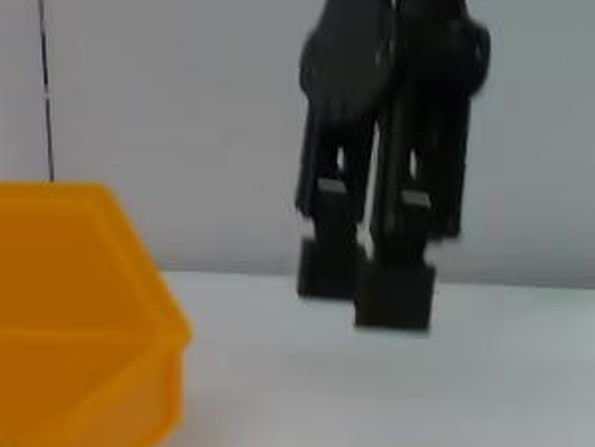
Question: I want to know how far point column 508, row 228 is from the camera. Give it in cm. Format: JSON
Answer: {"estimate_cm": 79.2}

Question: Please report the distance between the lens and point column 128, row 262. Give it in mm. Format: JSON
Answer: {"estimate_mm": 489}

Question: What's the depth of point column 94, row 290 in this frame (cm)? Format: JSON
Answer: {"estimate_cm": 49.2}

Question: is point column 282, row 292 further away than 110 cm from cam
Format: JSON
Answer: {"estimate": false}

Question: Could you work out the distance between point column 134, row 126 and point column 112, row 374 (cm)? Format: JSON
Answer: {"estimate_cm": 39.1}

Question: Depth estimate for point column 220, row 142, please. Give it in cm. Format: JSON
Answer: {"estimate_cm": 83.9}

